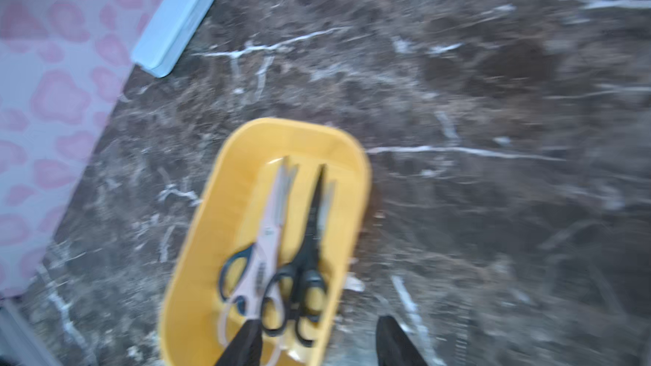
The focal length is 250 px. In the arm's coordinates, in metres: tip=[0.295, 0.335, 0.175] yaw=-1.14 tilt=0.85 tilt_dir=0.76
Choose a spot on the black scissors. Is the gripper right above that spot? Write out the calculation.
Black scissors: at (299, 270)
Going straight down, the gripper lands at: (375, 302)
Error right in the image ≈ -0.075 m
Error up in the image ≈ 0.029 m
Image right, in the arm's axes = (cos(yaw), sin(yaw)) = (cos(-1.14), sin(-1.14)) = (0.418, -0.909)
Image up, in the arm's axes = (-sin(yaw), cos(yaw)) = (0.909, 0.418)
Move = error right · image right + error up · image up = -0.075 · (0.418, -0.909) + 0.029 · (0.909, 0.418) = (-0.005, 0.080) m
New position = tip + move = (0.295, 0.335) + (-0.005, 0.080) = (0.290, 0.415) m
Distance to move = √((-0.005)² + 0.080²) = 0.080 m
Lined up (within 0.02 m)? 0.080 ≥ 0.02, so no
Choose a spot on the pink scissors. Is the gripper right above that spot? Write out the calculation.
Pink scissors: at (259, 253)
Going straight down, the gripper lands at: (375, 302)
Error right in the image ≈ -0.119 m
Error up in the image ≈ 0.045 m
Image right, in the arm's axes = (cos(yaw), sin(yaw)) = (cos(-1.14), sin(-1.14)) = (0.418, -0.909)
Image up, in the arm's axes = (-sin(yaw), cos(yaw)) = (0.909, 0.418)
Move = error right · image right + error up · image up = -0.119 · (0.418, -0.909) + 0.045 · (0.909, 0.418) = (-0.009, 0.127) m
New position = tip + move = (0.295, 0.335) + (-0.009, 0.127) = (0.286, 0.462) m
Distance to move = √((-0.009)² + 0.127²) = 0.127 m
Lined up (within 0.02 m)? 0.127 ≥ 0.02, so no
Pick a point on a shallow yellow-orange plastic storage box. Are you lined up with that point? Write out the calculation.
Shallow yellow-orange plastic storage box: at (267, 140)
Going straight down, the gripper lands at: (375, 302)
Error right in the image ≈ -0.106 m
Error up in the image ≈ 0.163 m
Image right, in the arm's axes = (cos(yaw), sin(yaw)) = (cos(-1.14), sin(-1.14)) = (0.418, -0.909)
Image up, in the arm's axes = (-sin(yaw), cos(yaw)) = (0.909, 0.418)
Move = error right · image right + error up · image up = -0.106 · (0.418, -0.909) + 0.163 · (0.909, 0.418) = (0.104, 0.164) m
New position = tip + move = (0.295, 0.335) + (0.104, 0.164) = (0.399, 0.499) m
Distance to move = √(0.104² + 0.164²) = 0.194 m
Lined up (within 0.02 m)? 0.194 ≥ 0.02, so no
